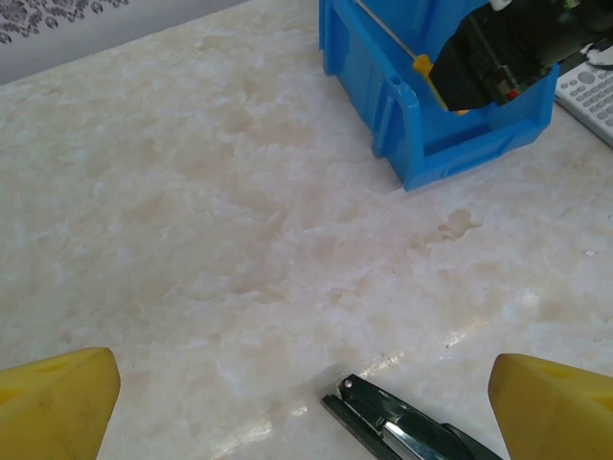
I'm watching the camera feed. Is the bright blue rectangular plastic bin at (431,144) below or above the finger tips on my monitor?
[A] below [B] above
B
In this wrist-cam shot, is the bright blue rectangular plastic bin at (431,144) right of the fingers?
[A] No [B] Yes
B
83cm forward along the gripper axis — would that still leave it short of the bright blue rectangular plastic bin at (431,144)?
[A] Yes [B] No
B
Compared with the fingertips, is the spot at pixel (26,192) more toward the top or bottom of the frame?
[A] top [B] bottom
A
